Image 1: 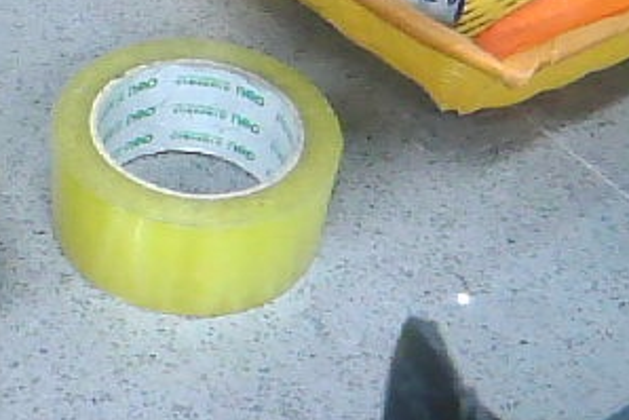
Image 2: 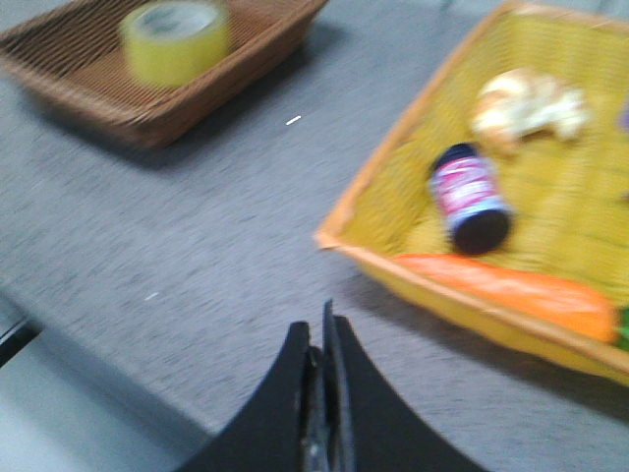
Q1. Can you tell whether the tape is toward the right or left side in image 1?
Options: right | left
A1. left

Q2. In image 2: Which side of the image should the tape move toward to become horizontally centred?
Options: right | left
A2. right

